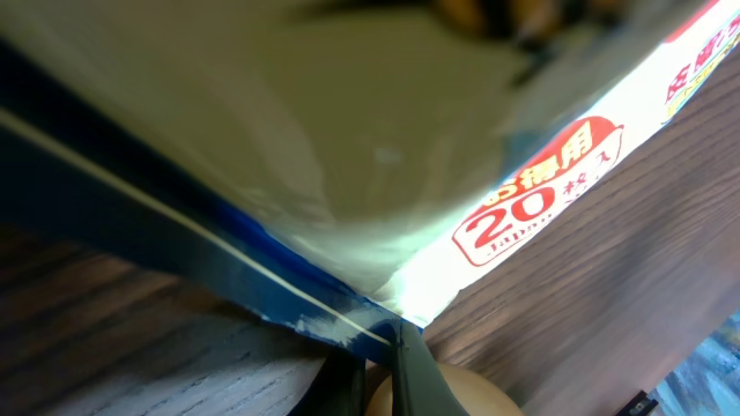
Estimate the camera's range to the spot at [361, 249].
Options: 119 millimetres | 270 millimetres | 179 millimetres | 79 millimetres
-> 79 millimetres
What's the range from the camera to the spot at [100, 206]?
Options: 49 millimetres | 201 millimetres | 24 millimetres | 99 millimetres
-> 49 millimetres
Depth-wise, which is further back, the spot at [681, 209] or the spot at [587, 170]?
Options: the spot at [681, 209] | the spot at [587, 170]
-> the spot at [681, 209]
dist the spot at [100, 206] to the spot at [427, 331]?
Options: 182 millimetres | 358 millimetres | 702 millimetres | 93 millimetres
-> 93 millimetres
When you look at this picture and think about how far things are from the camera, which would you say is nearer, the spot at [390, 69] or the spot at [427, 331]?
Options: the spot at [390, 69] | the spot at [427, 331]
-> the spot at [390, 69]
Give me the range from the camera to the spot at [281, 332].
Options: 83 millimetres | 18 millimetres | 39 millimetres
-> 83 millimetres
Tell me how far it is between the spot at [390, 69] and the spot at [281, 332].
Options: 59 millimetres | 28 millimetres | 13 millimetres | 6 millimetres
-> 59 millimetres
